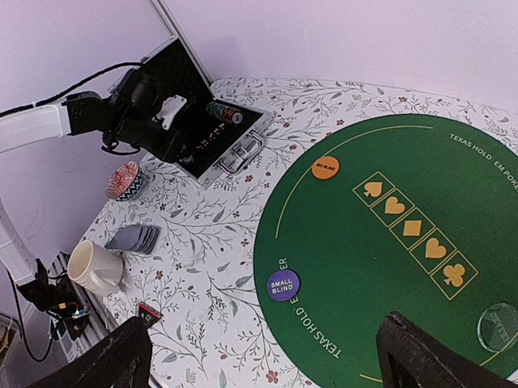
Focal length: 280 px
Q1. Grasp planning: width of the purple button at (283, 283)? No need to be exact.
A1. approximately 45 millimeters

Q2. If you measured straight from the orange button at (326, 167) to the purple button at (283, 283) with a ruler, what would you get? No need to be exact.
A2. approximately 209 millimeters

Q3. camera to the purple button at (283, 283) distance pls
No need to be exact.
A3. approximately 370 millimeters

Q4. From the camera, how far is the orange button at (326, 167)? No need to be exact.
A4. approximately 463 millimeters

